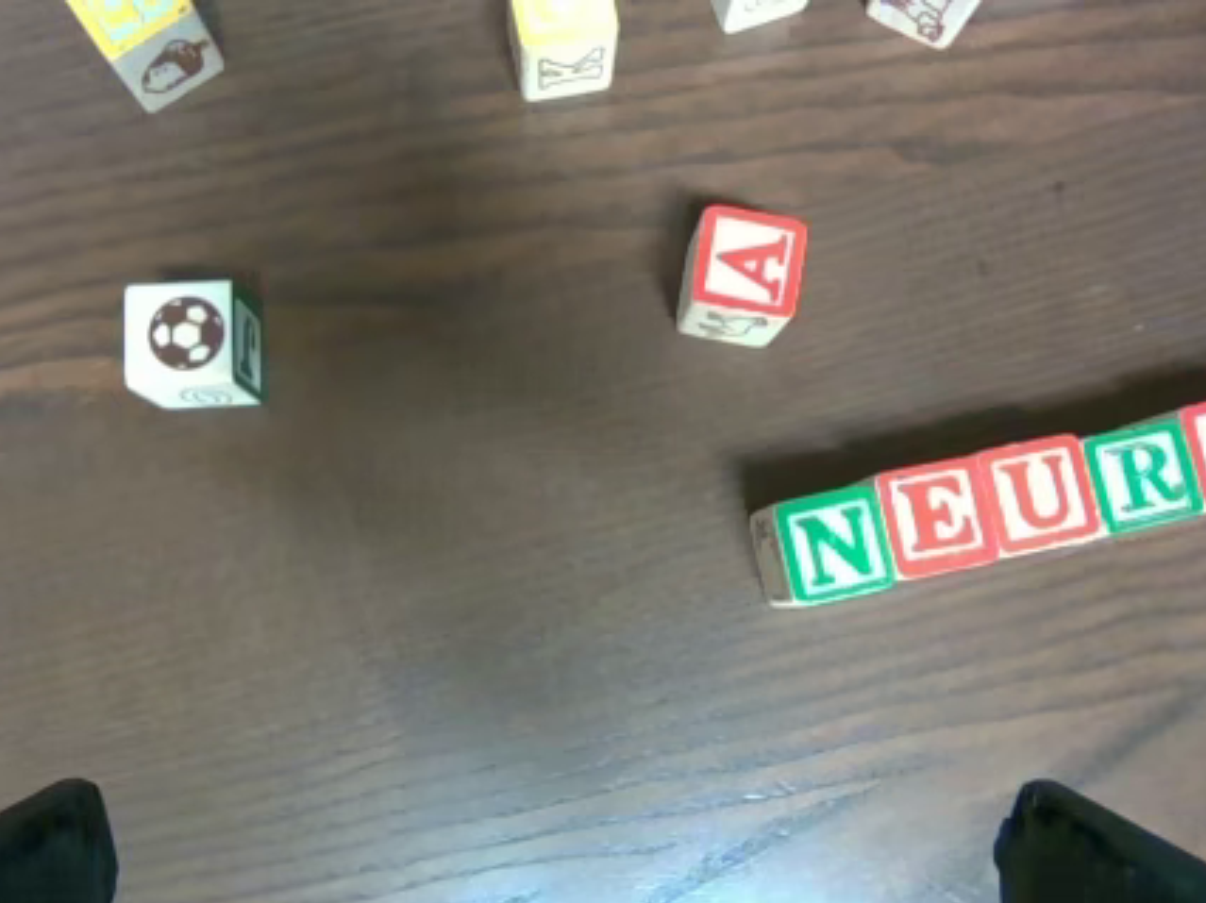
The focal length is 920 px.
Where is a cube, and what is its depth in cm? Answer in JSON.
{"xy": [570, 46], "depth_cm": 27.0}
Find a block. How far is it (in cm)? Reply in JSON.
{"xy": [191, 324], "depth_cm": 25.4}
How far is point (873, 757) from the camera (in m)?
0.275
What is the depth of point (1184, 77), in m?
0.302
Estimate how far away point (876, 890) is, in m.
0.271
